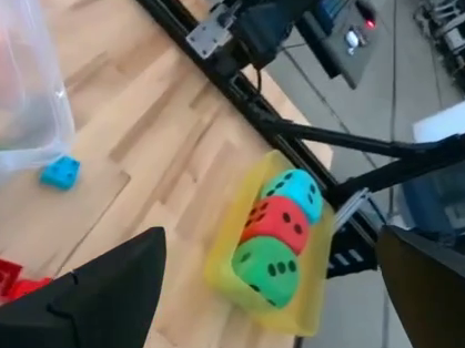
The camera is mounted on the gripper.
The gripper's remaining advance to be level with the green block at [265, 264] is 12 in.
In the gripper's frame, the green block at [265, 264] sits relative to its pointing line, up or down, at 9 in down.
